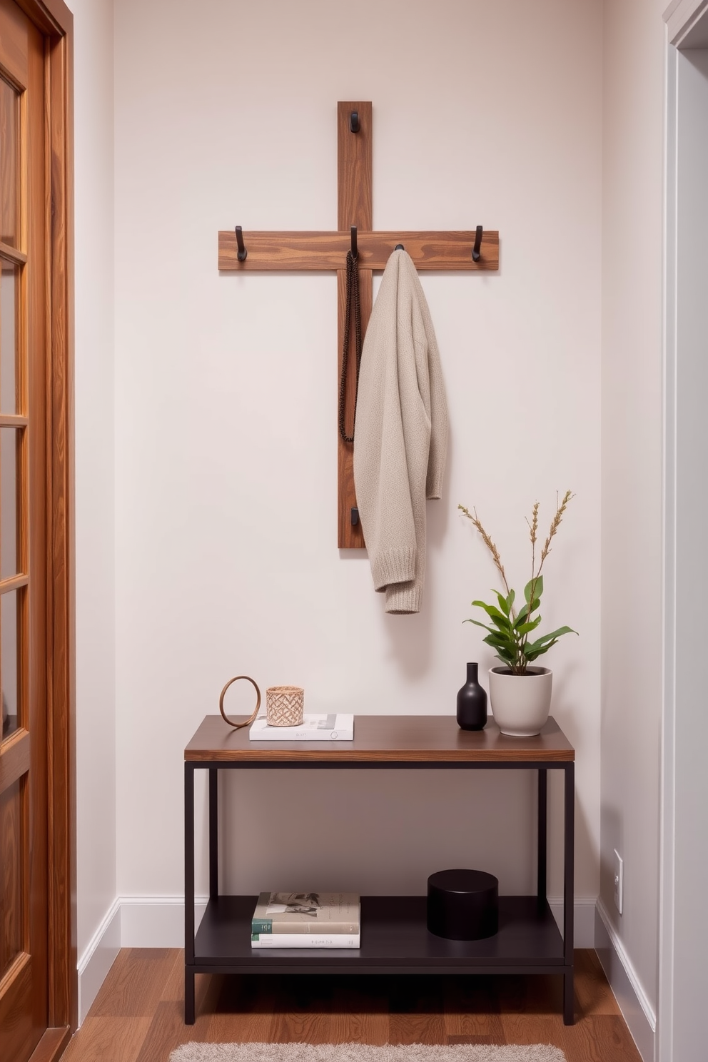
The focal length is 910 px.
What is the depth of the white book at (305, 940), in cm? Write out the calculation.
Edge pixels: (251, 940), (360, 940)
True size ≈ 25.0 cm
Apparent size = 360 - 251 = 109 px
Depth = focal length * true size / apparent size = 910 * 25.0 / 109 = 208.7 cm
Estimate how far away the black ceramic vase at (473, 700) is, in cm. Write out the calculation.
Edge pixels: (471, 662), (471, 730)
True size ≈ 16.3 cm
Apparent size = 730 - 662 = 68 px
Depth = focal length * true size / apparent size = 910 * 16.3 / 68 = 218.1 cm
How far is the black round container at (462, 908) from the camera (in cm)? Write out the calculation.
Edge pixels: (426, 904), (498, 904)
True size ≈ 16.7 cm
Apparent size = 498 - 426 = 72 px
Depth = focal length * true size / apparent size = 910 * 16.7 / 72 = 211.1 cm
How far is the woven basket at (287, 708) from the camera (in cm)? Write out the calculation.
Edge pixels: (284, 685), (284, 726)
True size ≈ 9.7 cm
Apparent size = 726 - 685 = 41 px
Depth = focal length * true size / apparent size = 910 * 9.7 / 41 = 215.3 cm
